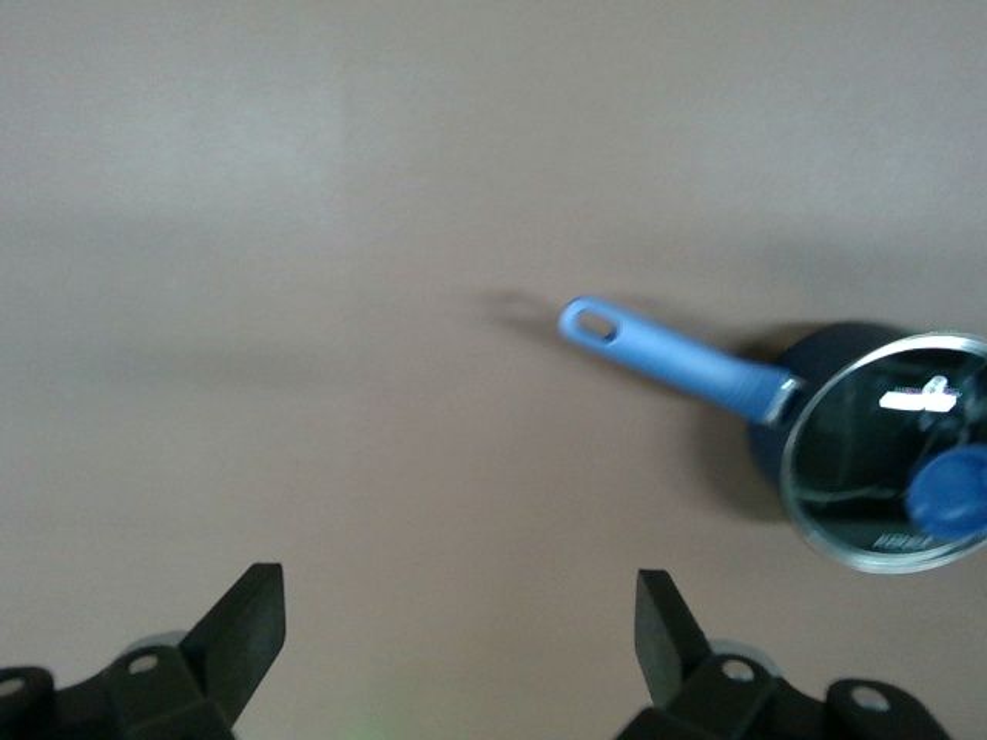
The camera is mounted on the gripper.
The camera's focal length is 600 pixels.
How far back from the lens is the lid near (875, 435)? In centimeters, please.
40.8
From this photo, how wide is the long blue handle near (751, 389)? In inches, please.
1.2
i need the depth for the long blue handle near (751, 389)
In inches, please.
15.2
